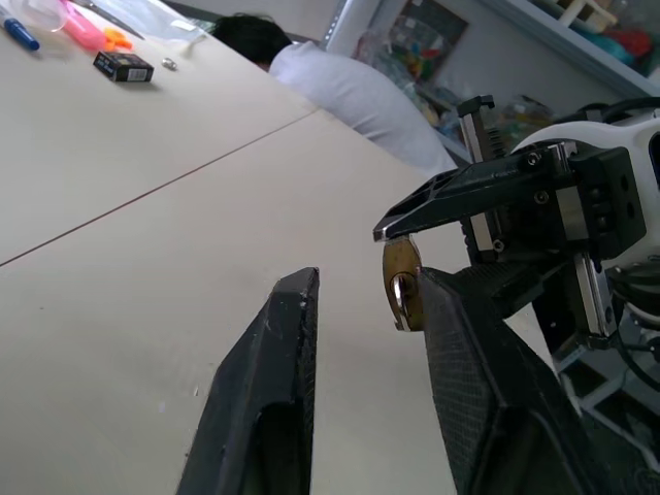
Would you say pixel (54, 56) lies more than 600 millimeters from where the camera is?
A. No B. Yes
A
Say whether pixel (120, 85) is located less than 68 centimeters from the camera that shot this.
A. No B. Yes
B
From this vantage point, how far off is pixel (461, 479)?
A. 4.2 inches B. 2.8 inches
B
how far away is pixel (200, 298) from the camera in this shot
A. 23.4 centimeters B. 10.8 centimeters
A
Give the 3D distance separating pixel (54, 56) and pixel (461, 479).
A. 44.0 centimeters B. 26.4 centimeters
A
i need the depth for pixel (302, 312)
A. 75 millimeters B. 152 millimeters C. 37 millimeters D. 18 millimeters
A
